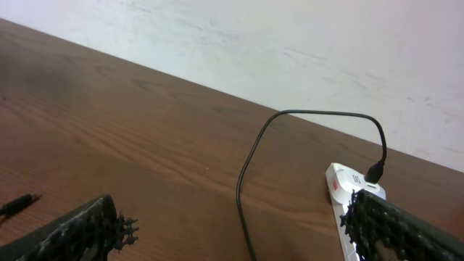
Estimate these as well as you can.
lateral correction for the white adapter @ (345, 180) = right
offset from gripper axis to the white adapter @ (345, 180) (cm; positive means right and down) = [16.2, 13.1]
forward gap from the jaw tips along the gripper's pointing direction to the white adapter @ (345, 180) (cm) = 20.0
